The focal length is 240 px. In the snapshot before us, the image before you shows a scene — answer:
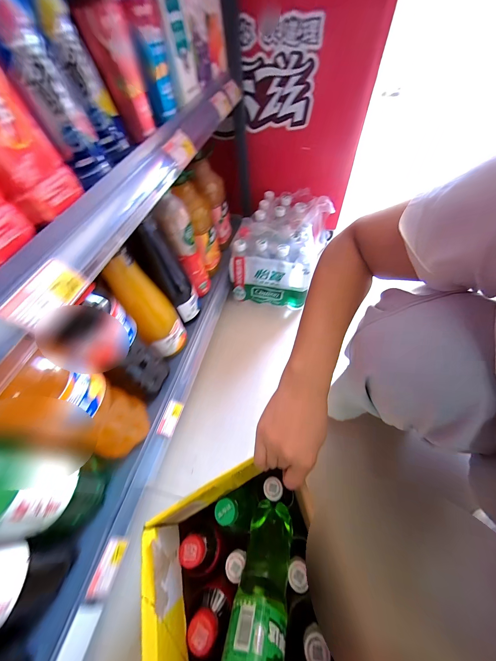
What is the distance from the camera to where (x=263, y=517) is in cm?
38.9

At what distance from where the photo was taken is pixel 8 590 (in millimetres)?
287

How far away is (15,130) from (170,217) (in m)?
0.306

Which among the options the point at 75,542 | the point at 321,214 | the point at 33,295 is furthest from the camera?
the point at 321,214

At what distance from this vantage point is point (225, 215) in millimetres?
739

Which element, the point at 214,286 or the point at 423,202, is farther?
the point at 214,286

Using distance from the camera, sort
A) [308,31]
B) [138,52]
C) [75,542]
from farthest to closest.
[308,31] > [75,542] > [138,52]

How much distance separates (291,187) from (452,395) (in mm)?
923

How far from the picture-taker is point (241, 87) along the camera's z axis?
62.6 centimetres

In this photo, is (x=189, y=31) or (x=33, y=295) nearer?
(x=33, y=295)

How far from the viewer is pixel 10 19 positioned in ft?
0.674

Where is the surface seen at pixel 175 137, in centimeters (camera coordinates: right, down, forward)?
(-12.4, -33.0, 40.5)

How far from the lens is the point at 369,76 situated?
61.9cm

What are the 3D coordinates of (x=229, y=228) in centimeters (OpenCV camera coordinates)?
(-6.1, -33.4, 78.0)

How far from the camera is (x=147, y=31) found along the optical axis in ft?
1.102

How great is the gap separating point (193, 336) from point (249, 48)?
729mm

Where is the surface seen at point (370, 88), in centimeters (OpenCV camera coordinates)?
(34.7, -68.2, 66.9)

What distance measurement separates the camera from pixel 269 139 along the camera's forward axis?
73.9 cm

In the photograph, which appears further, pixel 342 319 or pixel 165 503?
pixel 165 503

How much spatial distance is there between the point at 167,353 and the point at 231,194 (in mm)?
700

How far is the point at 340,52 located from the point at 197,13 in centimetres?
31.7

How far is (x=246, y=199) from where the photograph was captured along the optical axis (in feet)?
3.146

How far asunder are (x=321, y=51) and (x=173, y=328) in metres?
0.711
